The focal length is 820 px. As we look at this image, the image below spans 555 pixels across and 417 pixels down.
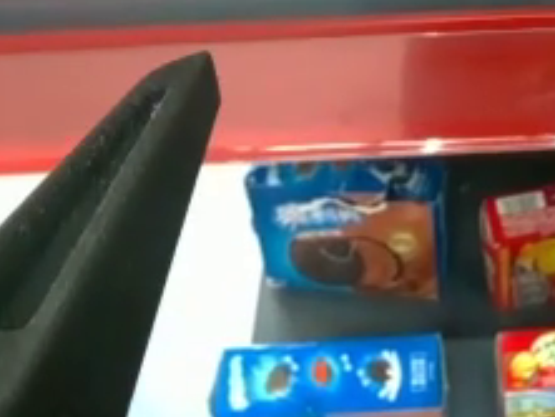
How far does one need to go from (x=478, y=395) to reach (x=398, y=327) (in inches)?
3.14

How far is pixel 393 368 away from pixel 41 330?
0.43m

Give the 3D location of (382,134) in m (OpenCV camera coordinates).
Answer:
(0.030, -0.021, 0.234)

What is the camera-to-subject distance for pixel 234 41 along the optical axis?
0.745ft

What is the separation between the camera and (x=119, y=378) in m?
0.10

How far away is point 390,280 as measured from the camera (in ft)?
2.00

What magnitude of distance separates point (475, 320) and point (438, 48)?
41.1 centimetres

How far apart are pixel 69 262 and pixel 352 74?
14.1 centimetres

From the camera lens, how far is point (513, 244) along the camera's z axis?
1.760 ft

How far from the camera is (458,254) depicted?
61.9cm

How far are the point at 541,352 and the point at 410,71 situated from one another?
0.31 meters

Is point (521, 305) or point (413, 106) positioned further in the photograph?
point (521, 305)

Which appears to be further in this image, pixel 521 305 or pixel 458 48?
pixel 521 305

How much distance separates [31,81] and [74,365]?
0.17 metres

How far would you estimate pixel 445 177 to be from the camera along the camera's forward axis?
62.1 centimetres

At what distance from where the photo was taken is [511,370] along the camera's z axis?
1.567 ft

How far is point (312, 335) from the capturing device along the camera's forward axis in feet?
2.02

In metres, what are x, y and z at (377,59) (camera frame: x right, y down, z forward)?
(0.027, -0.041, 0.221)

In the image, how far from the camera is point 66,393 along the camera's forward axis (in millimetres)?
92

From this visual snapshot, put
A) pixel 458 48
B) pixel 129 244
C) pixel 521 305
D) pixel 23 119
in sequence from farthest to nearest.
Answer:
1. pixel 521 305
2. pixel 23 119
3. pixel 458 48
4. pixel 129 244

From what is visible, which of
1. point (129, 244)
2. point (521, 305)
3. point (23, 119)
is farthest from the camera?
point (521, 305)

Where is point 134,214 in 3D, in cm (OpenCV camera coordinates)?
(-1.7, 0.1, 10.7)
